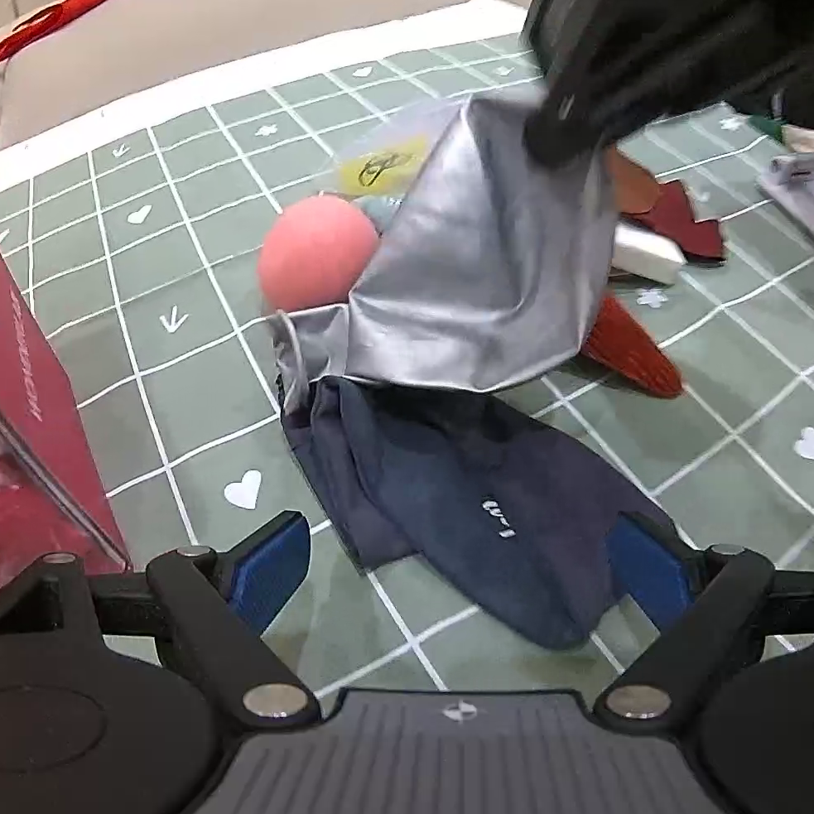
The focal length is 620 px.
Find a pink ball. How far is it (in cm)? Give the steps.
Pixel: (320, 245)
Edge pixels: (277, 309), (348, 201)
Size in the image = √((348 - 277)² + (309 - 201)²) = 129 px
Real size ≈ 4.9 cm
Distance = focal length × real size / size in the image = 620 × 4.9 / 129 = 23.6 cm
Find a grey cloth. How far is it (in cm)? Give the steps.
Pixel: (486, 278)
Edge pixels: (385, 234), (547, 369)
Size in the image = √((547 - 385)² + (369 - 234)²) = 211 px
Real size ≈ 6.2 cm
Distance = focal length × real size / size in the image = 620 × 6.2 / 211 = 18.2 cm
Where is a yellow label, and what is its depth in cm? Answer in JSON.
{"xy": [384, 170], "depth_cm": 26.9}
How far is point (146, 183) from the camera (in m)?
0.32
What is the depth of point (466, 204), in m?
0.17
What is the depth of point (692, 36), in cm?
8.9
